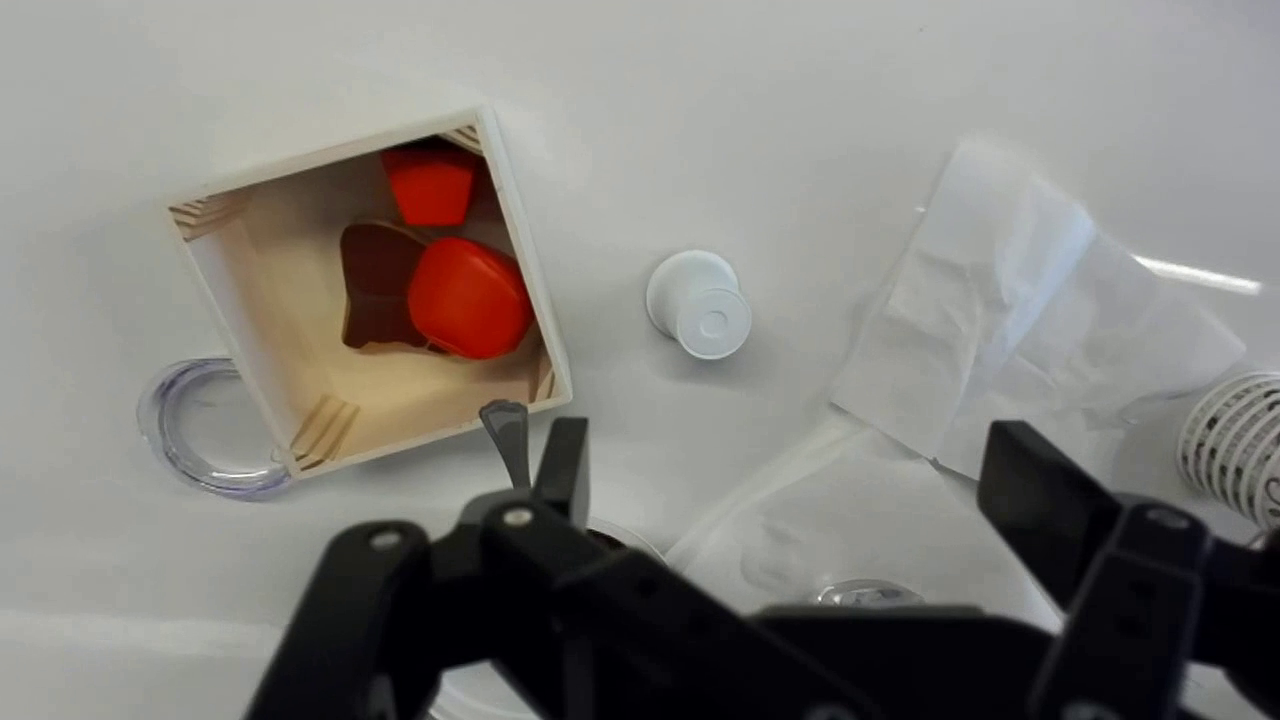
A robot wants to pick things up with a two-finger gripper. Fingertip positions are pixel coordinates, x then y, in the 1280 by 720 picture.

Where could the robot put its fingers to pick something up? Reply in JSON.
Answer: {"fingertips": [[643, 338], [746, 258]]}

